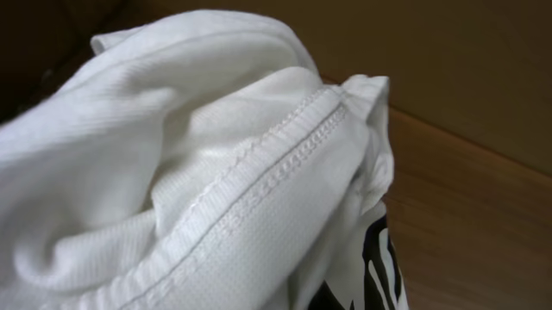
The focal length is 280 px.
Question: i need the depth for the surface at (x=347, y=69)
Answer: 0.42 m

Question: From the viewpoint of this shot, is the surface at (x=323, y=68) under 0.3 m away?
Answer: nope

